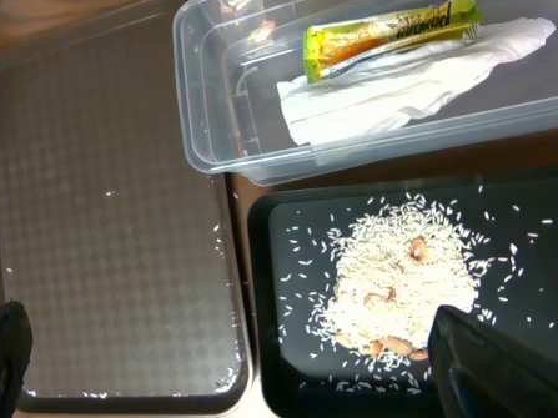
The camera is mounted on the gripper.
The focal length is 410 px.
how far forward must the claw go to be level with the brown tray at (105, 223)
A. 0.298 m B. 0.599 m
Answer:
A.
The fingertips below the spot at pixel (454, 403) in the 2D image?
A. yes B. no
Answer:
B.
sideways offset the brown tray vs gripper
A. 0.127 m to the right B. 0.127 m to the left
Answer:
B.
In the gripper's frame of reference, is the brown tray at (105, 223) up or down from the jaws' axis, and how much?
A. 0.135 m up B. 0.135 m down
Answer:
B.
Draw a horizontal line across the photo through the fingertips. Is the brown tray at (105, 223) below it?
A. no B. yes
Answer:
A.
